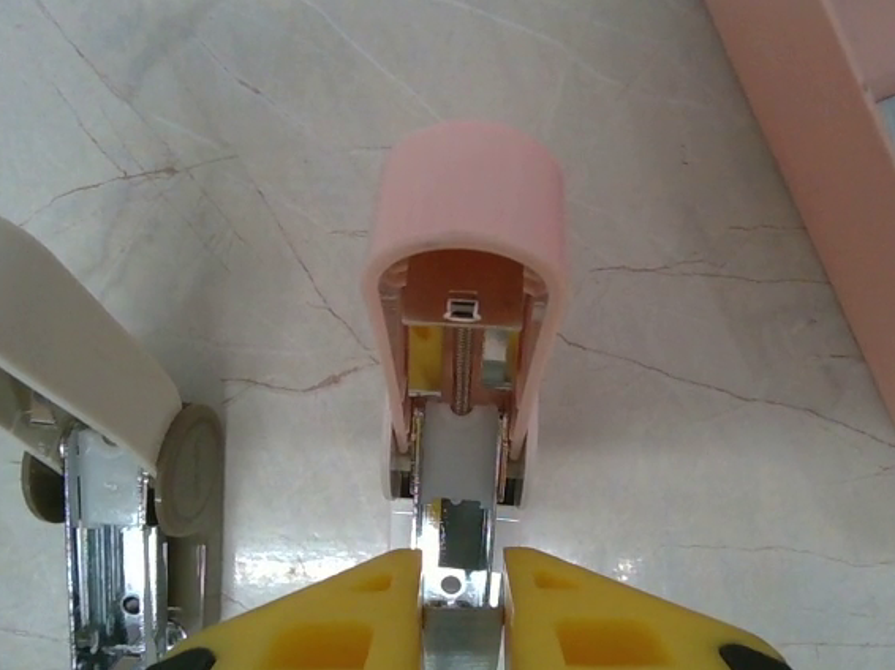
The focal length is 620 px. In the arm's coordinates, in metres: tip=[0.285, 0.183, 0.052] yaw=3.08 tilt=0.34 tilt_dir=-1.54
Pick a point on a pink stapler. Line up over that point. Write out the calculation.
Pink stapler: pixel (467, 223)
Where the gripper would land: (463, 530)
Error right in the image ≈ 0.002 m
Error up in the image ≈ 0.050 m
Image right, in the arm's axes = (cos(yaw), sin(yaw)) = (cos(3.08), sin(3.08)) = (-0.998, 0.062)
Image up, in the arm's axes = (-sin(yaw), cos(yaw)) = (-0.062, -0.998)
Move = error right × image right + error up × image up = 0.002 × (-0.998, 0.062) + 0.050 × (-0.062, -0.998) = (-0.005, -0.050) m
New position = tip + move = (0.285, 0.183) + (-0.005, -0.050) = (0.280, 0.133) m
Distance to move = √((-0.005)² + (-0.050)²) = 0.050 m
Lined up before the move (within 0.02 m)? 0.050 ≥ 0.02, so no
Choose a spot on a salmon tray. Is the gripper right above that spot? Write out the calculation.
Salmon tray: pixel (840, 158)
Where the gripper would land: (463, 530)
Error right in the image ≈ 0.056 m
Error up in the image ≈ 0.063 m
Image right, in the arm's axes = (cos(yaw), sin(yaw)) = (cos(3.08), sin(3.08)) = (-0.998, 0.062)
Image up, in the arm's axes = (-sin(yaw), cos(yaw)) = (-0.062, -0.998)
Move = error right × image right + error up × image up = 0.056 × (-0.998, 0.062) + 0.063 × (-0.062, -0.998) = (-0.060, -0.059) m
New position = tip + move = (0.285, 0.183) + (-0.060, -0.059) = (0.225, 0.124) m
Distance to move = √((-0.060)² + (-0.059)²) = 0.084 m
Lined up (within 0.02 m)? 0.084 ≥ 0.02, so no
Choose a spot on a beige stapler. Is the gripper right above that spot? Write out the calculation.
Beige stapler: pixel (64, 362)
Where the gripper would land: (463, 530)
Error right in the image ≈ -0.054 m
Error up in the image ≈ 0.035 m
Image right, in the arm's axes = (cos(yaw), sin(yaw)) = (cos(3.08), sin(3.08)) = (-0.998, 0.062)
Image up, in the arm's axes = (-sin(yaw), cos(yaw)) = (-0.062, -0.998)
Move = error right × image right + error up × image up = -0.054 × (-0.998, 0.062) + 0.035 × (-0.062, -0.998) = (0.052, -0.038) m
New position = tip + move = (0.285, 0.183) + (0.052, -0.038) = (0.337, 0.145) m
Distance to move = √(0.052² + (-0.038)²) = 0.064 m
Lined up (within 0.02 m)? 0.064 ≥ 0.02, so no
